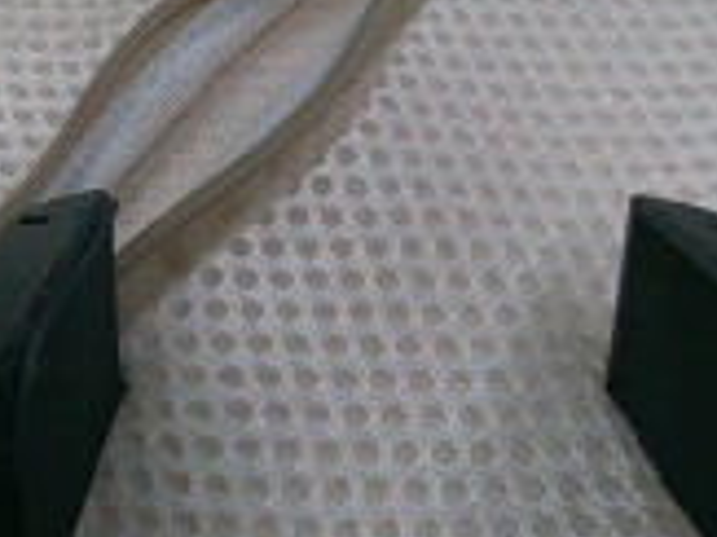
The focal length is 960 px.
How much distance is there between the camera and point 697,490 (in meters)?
0.086

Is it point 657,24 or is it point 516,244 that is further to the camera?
point 657,24

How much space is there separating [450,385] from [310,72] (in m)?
0.047

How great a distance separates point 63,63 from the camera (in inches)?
4.94

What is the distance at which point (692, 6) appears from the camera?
14.0 cm

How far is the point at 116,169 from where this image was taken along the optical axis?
4.67 inches

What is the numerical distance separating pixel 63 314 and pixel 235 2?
7.1 cm

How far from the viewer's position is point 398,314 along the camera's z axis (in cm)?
11.4

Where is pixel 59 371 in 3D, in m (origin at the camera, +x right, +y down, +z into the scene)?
(-0.023, 0.008, 0.073)

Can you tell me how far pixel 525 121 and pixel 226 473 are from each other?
0.061 meters

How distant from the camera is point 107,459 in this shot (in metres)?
0.089

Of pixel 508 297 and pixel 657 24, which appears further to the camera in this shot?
pixel 657 24

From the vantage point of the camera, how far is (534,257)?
107 mm

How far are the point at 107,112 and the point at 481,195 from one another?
0.162 feet

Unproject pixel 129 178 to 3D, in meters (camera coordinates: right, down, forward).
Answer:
(-0.029, -0.011, 0.118)

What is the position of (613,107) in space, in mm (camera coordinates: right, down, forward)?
(34, -22, 131)

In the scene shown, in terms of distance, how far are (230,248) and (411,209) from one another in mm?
23

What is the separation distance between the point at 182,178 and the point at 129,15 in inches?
1.10

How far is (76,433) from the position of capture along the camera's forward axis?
0.256ft

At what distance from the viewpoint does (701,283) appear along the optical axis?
0.084 m
